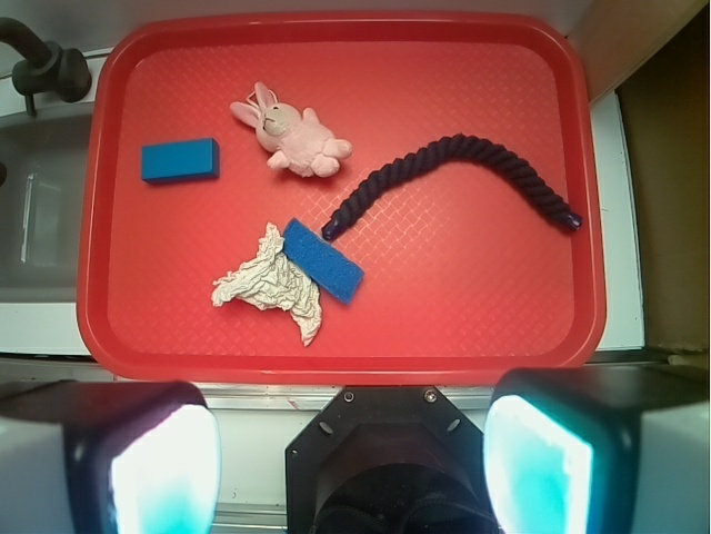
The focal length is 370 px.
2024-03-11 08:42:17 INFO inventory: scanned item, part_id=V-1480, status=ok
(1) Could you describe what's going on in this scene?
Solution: A red tray seen from above holds a pink plush rabbit, a blue block, a blue sponge-like piece, a crumpled off-white sheet and a curved dark rope. Part of a grey sink with a dark faucet is at the left, and two dark gripper fingers with brightly glowing surfaces reach in from the bottom.
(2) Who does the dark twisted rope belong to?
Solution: Can't tell from the photo.
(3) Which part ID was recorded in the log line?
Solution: V-1480
(4) What is the direct line distance between the block at x=180, y=159 and the bunny at x=291, y=135, in m? Format: JSON
Solution: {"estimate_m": 0.098}
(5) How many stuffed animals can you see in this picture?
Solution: There is one stuffed animal.
